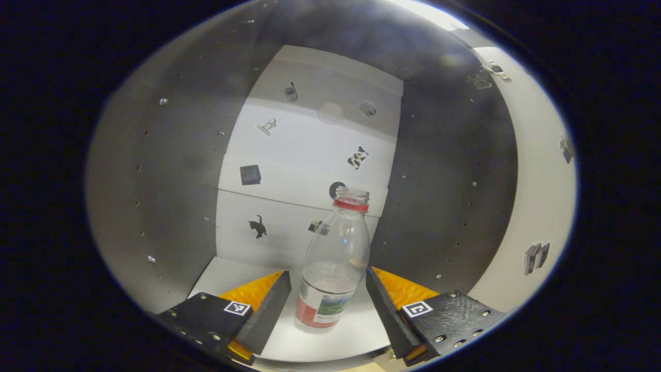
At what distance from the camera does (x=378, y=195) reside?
1.214 ft

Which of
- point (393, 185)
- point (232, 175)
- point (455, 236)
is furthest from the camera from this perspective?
point (393, 185)

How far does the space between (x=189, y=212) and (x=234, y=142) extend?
17.3 cm

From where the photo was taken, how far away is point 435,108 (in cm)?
24.5

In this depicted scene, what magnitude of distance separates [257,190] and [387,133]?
329 mm

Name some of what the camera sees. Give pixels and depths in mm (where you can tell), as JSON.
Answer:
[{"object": "white back panel", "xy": [304, 170], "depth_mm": 321}, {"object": "white cabinet floor", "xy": [351, 336]}, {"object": "clear plastic bottle", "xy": [333, 268]}]

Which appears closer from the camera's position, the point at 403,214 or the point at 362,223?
the point at 362,223

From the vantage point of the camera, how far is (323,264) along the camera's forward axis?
0.126m

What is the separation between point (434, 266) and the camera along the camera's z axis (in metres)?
0.192

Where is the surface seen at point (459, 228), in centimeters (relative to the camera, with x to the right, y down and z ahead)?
(18.1, 6.1, 17.2)

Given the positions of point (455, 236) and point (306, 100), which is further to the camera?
point (306, 100)

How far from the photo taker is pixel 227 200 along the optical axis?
11.01 inches

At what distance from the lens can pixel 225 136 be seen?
0.241 metres

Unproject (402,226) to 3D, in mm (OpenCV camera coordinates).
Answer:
(140, 81, 294)

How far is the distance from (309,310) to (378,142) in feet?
1.254

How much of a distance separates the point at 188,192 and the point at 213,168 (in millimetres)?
82

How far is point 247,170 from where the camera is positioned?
0.940 feet

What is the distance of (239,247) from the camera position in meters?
0.294
